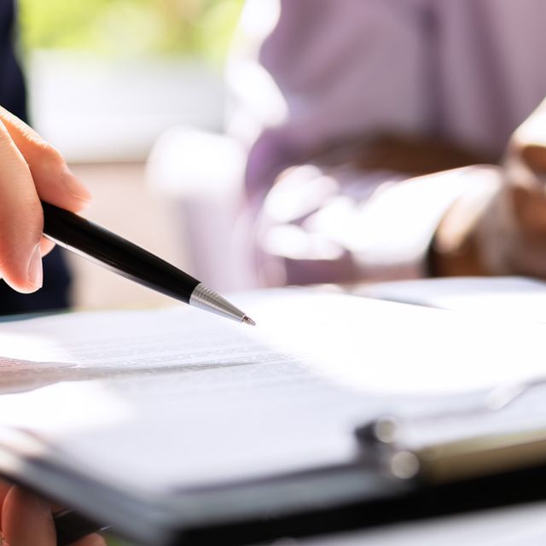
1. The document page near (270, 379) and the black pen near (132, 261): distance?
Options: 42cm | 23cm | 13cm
13cm
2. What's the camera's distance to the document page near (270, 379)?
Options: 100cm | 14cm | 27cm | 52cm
52cm
